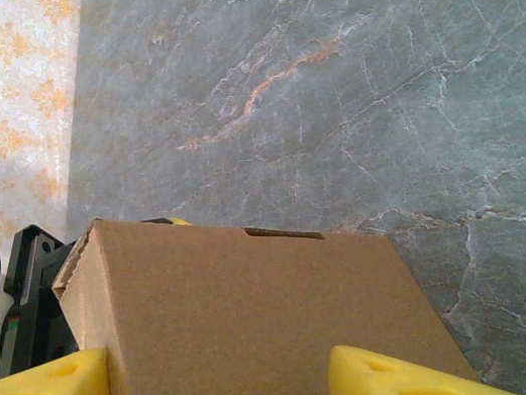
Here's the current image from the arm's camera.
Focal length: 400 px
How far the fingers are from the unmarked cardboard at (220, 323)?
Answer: Distance is 1.1cm.
